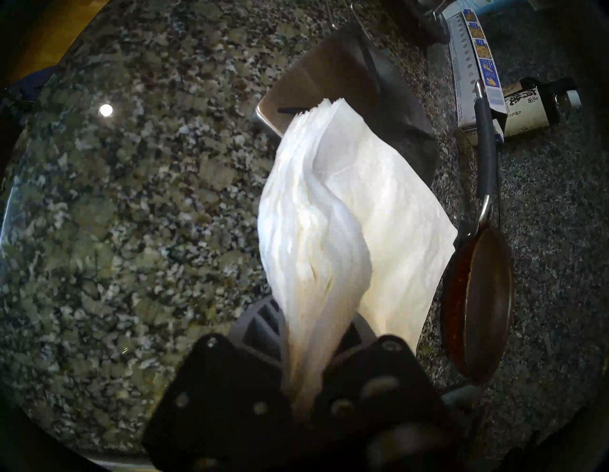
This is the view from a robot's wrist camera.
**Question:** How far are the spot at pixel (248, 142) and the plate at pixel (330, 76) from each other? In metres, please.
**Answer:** 0.089

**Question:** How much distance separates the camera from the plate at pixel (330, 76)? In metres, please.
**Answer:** 0.171

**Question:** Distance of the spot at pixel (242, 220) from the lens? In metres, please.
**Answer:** 0.144

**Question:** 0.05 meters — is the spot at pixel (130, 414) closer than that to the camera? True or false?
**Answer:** False.

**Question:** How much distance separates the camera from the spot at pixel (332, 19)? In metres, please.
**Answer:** 0.202

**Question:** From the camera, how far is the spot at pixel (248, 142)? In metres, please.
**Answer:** 0.149

